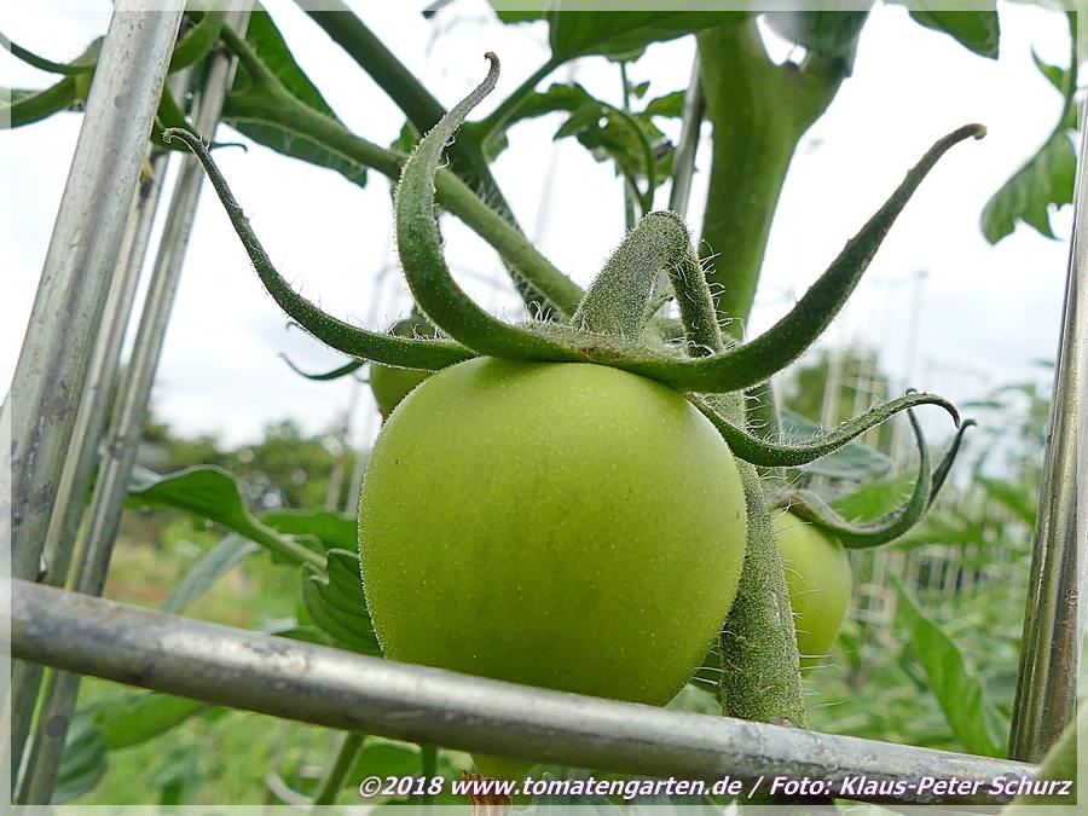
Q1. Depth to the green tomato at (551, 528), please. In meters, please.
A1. Depth: 0.145 meters.

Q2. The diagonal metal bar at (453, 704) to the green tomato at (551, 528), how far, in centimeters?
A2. About 2.8 centimeters apart.

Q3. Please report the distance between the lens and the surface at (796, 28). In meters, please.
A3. The camera is 0.243 meters from the surface at (796, 28).

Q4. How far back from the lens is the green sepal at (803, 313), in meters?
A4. Roughly 0.141 meters.

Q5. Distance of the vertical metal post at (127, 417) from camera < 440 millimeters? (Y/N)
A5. Y

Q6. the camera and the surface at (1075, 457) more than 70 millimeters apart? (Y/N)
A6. Y

